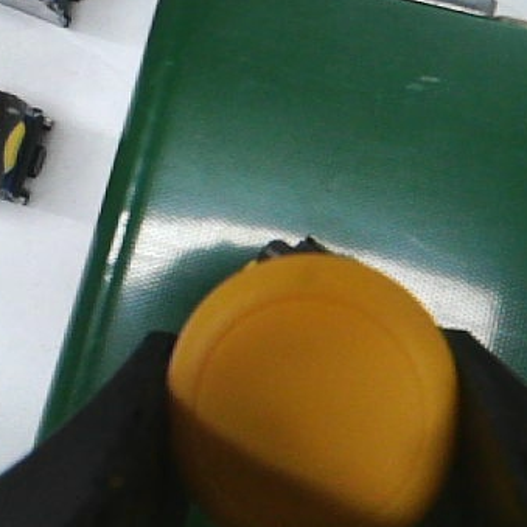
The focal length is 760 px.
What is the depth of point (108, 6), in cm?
24.9
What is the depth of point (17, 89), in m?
0.24
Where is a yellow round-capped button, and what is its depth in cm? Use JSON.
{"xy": [314, 404], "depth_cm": 9.9}
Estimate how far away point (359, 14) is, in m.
0.18
